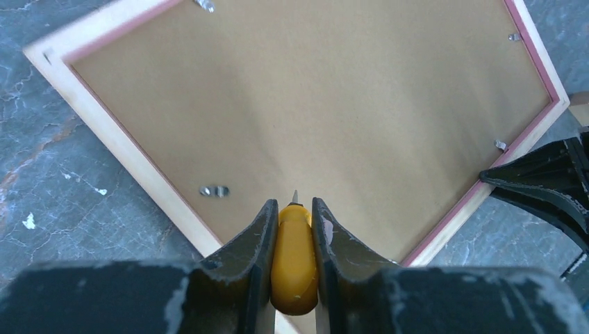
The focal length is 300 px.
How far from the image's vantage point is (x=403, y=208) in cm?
30.3

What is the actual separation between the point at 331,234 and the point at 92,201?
0.20 m

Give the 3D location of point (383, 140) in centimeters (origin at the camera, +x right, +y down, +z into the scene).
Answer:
(8.2, -2.7, 29.4)

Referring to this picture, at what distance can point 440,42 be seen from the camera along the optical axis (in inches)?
12.59

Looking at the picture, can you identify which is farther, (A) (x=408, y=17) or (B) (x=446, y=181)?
(B) (x=446, y=181)

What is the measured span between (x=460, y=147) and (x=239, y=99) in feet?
0.80

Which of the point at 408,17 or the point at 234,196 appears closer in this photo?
the point at 234,196

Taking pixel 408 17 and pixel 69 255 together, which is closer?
pixel 69 255

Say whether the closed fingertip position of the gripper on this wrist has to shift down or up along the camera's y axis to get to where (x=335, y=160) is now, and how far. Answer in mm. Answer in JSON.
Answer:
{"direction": "up", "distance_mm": 26}

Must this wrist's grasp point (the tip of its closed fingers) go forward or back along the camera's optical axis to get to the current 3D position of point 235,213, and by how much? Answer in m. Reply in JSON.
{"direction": "forward", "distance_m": 0.099}

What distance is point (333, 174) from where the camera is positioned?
0.907 ft

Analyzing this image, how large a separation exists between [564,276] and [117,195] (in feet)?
1.77

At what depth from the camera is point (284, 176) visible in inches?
10.33

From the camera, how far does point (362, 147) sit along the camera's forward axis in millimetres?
286

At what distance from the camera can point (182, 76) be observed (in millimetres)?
232

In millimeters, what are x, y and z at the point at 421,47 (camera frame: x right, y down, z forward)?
(128, -125, 310)

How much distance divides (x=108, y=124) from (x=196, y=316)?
0.744 ft

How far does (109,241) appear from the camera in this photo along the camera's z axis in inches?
8.79

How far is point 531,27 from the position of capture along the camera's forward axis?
0.36m

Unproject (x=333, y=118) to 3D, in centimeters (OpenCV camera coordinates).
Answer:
(3.2, -4.5, 27.5)

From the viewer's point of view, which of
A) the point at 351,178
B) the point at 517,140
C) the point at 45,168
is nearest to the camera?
the point at 45,168

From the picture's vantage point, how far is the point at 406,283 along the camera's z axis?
0.03 m

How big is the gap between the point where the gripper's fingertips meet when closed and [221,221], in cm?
11.7

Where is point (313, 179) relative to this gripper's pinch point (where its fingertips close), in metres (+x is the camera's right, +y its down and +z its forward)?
(0.015, -0.009, 0.121)

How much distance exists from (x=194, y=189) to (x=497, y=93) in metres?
0.35

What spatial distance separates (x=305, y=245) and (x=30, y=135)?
0.23m

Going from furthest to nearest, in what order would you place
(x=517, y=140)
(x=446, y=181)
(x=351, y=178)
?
(x=517, y=140) → (x=446, y=181) → (x=351, y=178)
